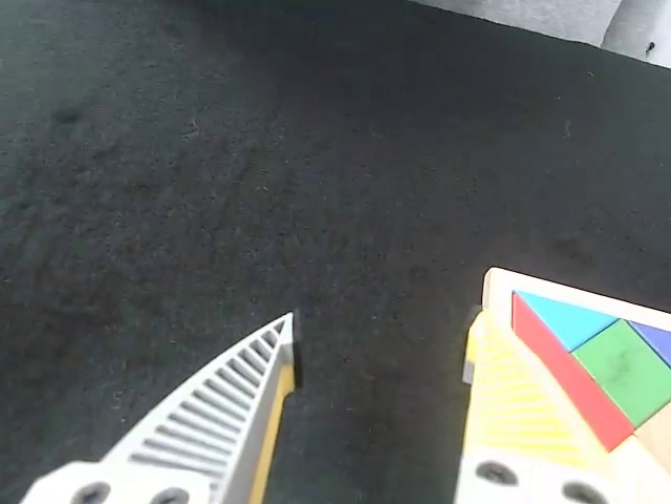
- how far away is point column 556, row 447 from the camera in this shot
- approximately 84 mm
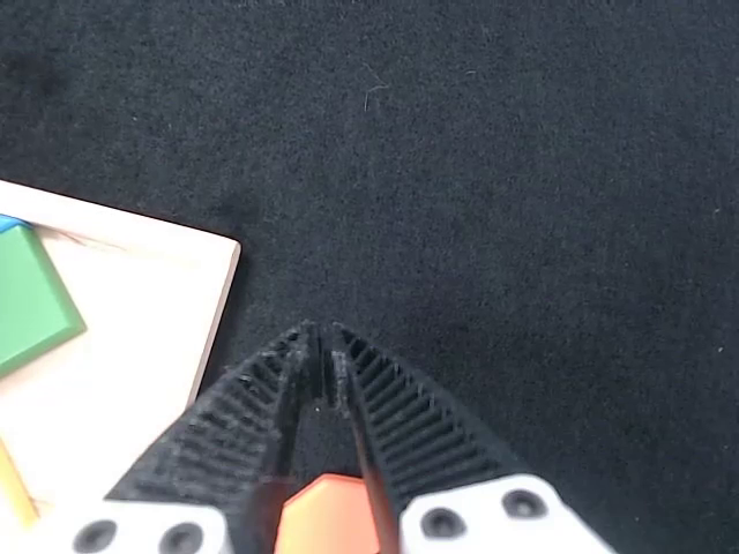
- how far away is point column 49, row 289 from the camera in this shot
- approximately 153 mm
